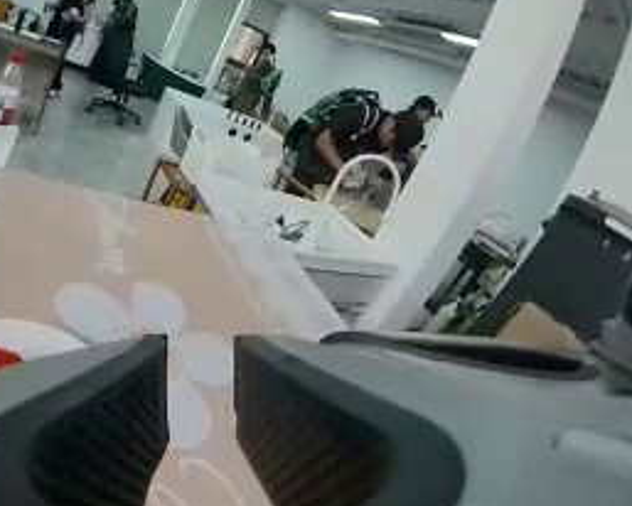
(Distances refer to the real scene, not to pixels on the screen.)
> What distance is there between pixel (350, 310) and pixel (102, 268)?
Somewhere around 48.3 inches.
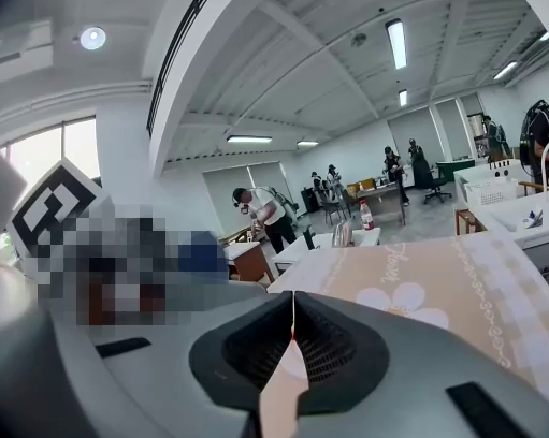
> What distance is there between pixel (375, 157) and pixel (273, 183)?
Somewhere around 129.9 inches.
